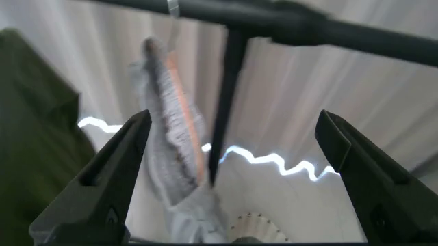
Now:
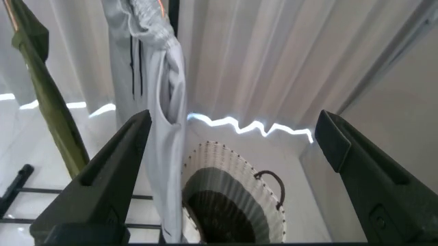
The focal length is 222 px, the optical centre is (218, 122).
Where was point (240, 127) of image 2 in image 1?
[286, 168]
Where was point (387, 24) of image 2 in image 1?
out of view
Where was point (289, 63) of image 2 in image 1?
[355, 107]
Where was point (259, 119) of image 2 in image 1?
[310, 159]
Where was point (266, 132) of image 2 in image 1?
[316, 176]
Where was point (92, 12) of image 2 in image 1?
[132, 46]
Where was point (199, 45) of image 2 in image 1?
[246, 83]
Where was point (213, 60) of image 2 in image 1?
[261, 98]
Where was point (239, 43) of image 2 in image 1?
[294, 83]
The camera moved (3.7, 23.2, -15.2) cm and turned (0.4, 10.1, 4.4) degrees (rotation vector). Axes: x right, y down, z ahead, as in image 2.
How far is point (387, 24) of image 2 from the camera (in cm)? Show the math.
Same point in image 1: out of view, so can't triangulate
Depth ~ 107.4 cm
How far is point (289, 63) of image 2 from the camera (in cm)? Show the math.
Same point in image 1: (355, 107)
Lens distortion: small
Corrected for the turn = (355, 107) rotated by (-0.4, -10.1, -4.4) degrees = (304, 102)
Disparity in y = 102 - 63 = 39 px
Pixels from centre = 102 - 122 = -20 px
Depth = (focal length * move down - pixels from centre * move ahead) / disparity = (222 * 23.2 - (-20) * (-15.2)) / 39 = (5150.4 - 304) / 39 = 4846.4 / 39 = 124.3 cm
